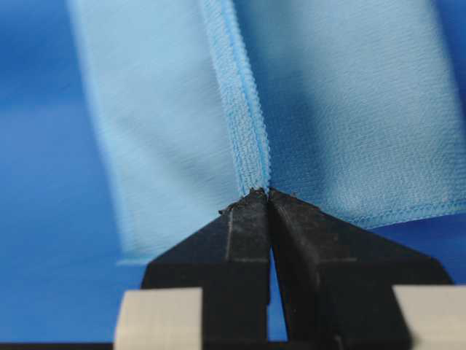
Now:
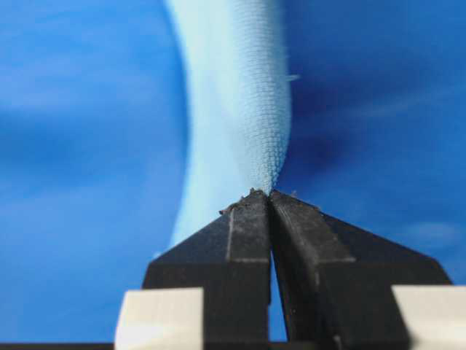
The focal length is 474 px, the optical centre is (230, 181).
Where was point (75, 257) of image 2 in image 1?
[48, 194]
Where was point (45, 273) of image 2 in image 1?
[11, 214]
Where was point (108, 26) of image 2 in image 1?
out of view
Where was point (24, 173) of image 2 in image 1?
out of view
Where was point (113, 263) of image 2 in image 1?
[97, 203]
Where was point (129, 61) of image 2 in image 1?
out of view
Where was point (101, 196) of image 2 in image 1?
[81, 113]
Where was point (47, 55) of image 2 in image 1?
out of view
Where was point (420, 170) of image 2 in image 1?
out of view
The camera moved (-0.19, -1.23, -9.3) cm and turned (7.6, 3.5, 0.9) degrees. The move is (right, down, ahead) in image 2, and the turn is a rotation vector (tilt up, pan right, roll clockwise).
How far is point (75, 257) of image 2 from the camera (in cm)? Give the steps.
Same point in image 1: (48, 194)
Lens distortion: small
With the camera's turn undone = (48, 194) rotated by (-7.6, -3.5, -0.9) degrees = (12, 262)
Disparity in x = 12 - 75 = -63 px
Pixels from centre = 12 - 230 = -218 px
Depth = (focal length * move right - pixels from centre * move ahead) / disparity = (474 * (-0.19) - (-218) * (-9.3)) / (-63) = (-90.06 - 2027.4) / (-63) = -2117.46 / (-63) = 33.6 cm
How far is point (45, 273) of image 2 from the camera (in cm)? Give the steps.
Same point in image 1: (11, 214)
Lens distortion: small
With the camera's turn undone = (11, 214) rotated by (-7.6, -3.5, -0.9) degrees = (-29, 284)
Disparity in x = -29 - 45 = -74 px
Pixels from centre = -29 - 230 = -259 px
Depth = (focal length * move right - pixels from centre * move ahead) / disparity = (474 * (-0.19) - (-259) * (-9.3)) / (-74) = (-90.06 - 2408.7) / (-74) = -2498.76 / (-74) = 33.8 cm
